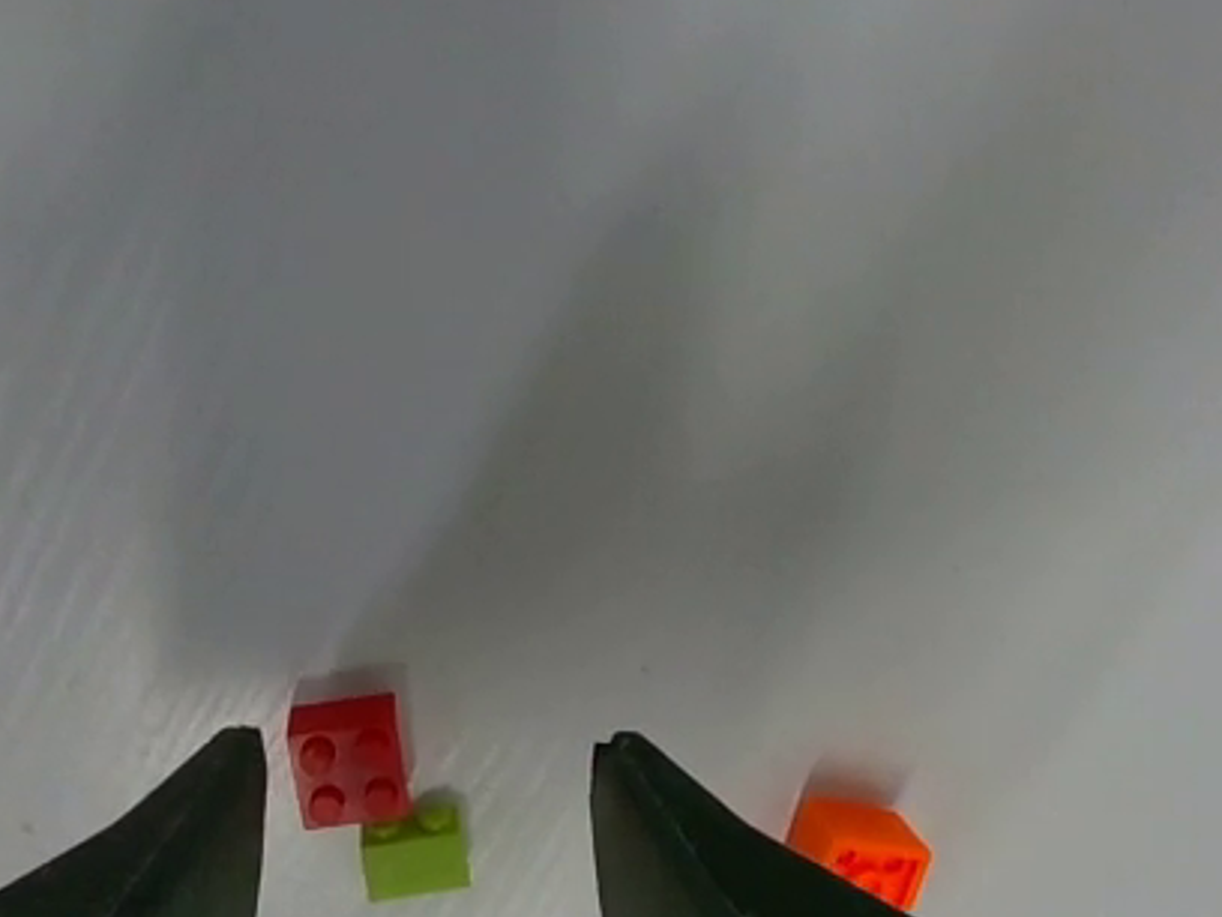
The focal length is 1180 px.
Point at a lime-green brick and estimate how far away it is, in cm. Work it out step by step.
Location: (414, 846)
Endpoints: (362, 856), (468, 838)
Apparent size = √((468 - 362)² + (856 - 838)²) = 108 px
True size ≈ 1.6 cm
Depth = focal length × true size / apparent size = 1180 × 1.6 / 108 = 17.5 cm
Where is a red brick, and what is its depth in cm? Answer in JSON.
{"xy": [348, 762], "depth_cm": 17.2}
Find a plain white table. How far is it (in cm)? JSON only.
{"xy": [819, 220], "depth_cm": 15.6}
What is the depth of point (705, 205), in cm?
15.5
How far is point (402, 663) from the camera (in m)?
0.17
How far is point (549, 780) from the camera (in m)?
0.18
